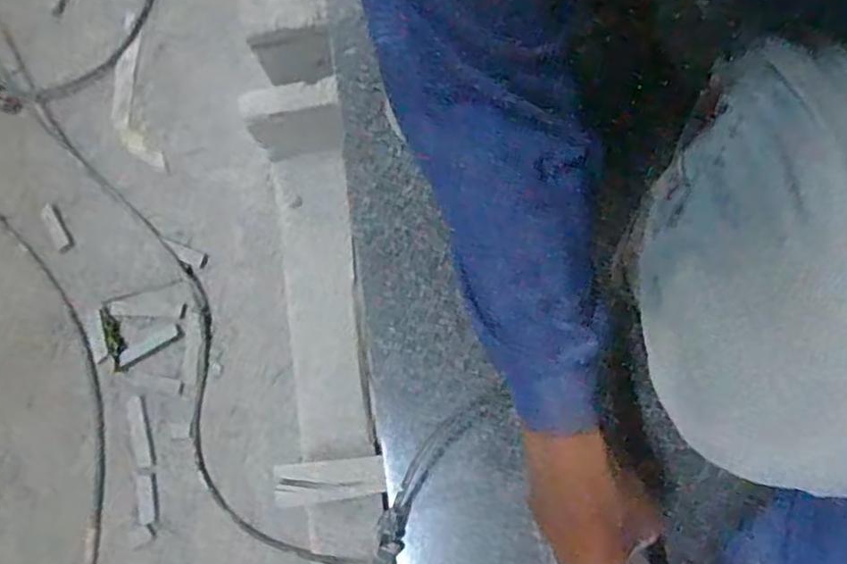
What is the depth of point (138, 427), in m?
0.764
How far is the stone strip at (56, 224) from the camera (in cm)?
81.5
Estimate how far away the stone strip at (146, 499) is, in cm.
74.8
